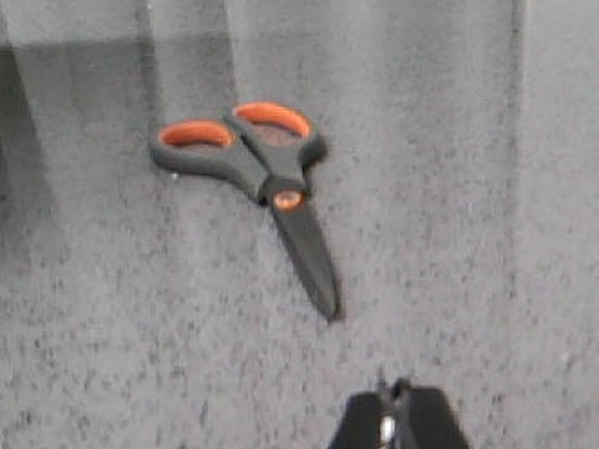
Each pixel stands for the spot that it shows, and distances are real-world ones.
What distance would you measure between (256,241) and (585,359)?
143mm

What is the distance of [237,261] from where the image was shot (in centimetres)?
34.5

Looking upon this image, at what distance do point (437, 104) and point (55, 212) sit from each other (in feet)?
0.687

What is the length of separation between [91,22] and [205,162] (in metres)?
0.312

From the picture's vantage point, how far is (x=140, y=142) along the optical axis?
0.464 metres

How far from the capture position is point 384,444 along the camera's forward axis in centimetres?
9.6

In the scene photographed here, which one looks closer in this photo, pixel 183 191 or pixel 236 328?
pixel 236 328

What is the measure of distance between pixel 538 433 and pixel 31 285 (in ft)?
0.640

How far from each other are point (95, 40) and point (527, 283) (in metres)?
0.418

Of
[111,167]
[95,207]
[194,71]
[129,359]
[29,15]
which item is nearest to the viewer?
[129,359]

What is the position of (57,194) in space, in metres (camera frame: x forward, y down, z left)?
(0.412, -0.013, 0.107)

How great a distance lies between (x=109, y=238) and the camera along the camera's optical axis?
37.0cm

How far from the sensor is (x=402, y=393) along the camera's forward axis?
0.117 metres

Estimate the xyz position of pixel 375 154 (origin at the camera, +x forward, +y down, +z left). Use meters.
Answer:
(0.429, -0.034, -0.037)

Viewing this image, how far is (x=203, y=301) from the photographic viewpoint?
1.056ft

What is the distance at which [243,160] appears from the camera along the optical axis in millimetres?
407

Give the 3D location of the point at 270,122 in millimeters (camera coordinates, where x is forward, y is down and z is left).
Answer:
(468, -54, 15)

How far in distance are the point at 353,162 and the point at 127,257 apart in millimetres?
121

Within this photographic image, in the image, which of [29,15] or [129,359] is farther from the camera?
[29,15]

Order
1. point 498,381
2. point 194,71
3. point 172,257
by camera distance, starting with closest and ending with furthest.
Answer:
point 498,381 → point 172,257 → point 194,71

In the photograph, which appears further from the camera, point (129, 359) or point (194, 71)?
point (194, 71)

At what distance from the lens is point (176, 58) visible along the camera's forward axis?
592 mm

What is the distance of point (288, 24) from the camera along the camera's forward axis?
645mm
